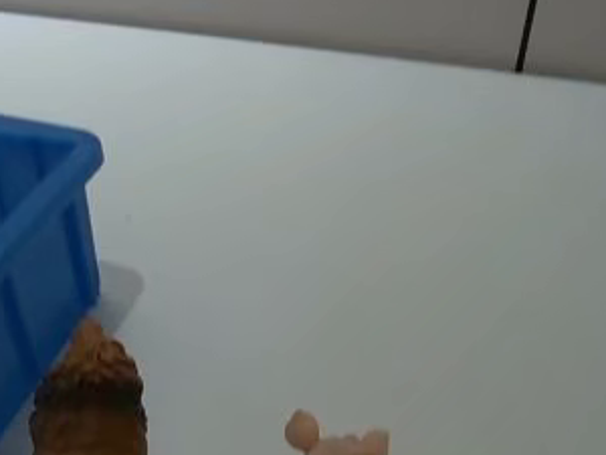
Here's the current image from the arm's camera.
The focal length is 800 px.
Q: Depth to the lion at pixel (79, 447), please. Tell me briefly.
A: The lion at pixel (79, 447) sits 8.3 inches from the camera.
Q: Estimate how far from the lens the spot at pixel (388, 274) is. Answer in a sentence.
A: The spot at pixel (388, 274) is at a depth of 14.3 inches.
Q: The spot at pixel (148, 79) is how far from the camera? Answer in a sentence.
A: The spot at pixel (148, 79) is at a depth of 20.4 inches.
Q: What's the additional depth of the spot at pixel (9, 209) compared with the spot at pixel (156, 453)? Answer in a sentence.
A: Relative to the camera, the spot at pixel (9, 209) is deeper than the spot at pixel (156, 453) by 2.4 inches.
